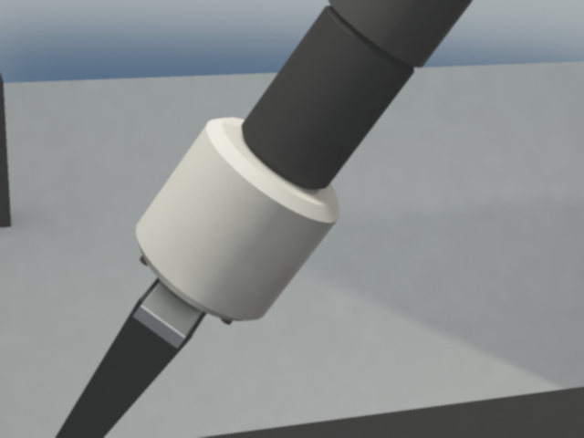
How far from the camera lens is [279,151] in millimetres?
414

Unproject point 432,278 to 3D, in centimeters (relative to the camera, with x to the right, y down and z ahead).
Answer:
(37.3, 15.8, 300.2)

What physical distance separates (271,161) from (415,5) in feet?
0.252

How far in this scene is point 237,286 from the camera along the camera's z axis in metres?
0.423

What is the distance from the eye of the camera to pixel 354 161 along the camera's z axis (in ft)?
12.786

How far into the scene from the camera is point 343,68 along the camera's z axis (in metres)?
0.402

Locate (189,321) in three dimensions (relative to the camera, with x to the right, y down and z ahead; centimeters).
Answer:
(-3.8, 3.8, 41.7)

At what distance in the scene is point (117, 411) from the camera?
1.485 ft

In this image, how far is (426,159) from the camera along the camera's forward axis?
12.983 feet

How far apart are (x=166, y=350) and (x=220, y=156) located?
77mm

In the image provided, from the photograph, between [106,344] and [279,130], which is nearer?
[279,130]

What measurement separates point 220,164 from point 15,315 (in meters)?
2.393

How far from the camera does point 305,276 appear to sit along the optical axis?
9.780 feet

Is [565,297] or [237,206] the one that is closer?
[237,206]

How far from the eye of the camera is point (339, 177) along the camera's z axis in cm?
373.9

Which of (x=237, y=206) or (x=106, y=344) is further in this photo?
(x=106, y=344)

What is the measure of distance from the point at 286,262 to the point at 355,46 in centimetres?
8.5

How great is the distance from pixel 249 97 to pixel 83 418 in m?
4.213

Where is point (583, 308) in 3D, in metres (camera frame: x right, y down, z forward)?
(0.737, 0.227, 2.864)

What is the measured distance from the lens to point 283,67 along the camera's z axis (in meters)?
0.420

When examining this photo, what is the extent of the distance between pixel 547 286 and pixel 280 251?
265.5 centimetres

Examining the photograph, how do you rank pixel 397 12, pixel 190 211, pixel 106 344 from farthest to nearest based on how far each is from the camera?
pixel 106 344 → pixel 190 211 → pixel 397 12

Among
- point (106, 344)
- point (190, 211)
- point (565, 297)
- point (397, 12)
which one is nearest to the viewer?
point (397, 12)
